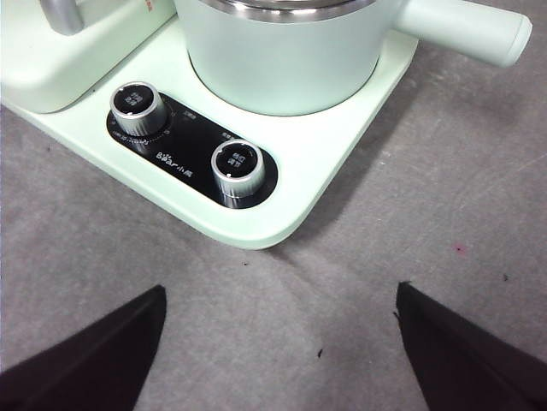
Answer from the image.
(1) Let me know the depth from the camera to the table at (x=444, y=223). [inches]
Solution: 12.1
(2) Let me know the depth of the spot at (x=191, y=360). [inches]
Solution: 10.2
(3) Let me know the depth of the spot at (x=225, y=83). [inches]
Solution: 10.8
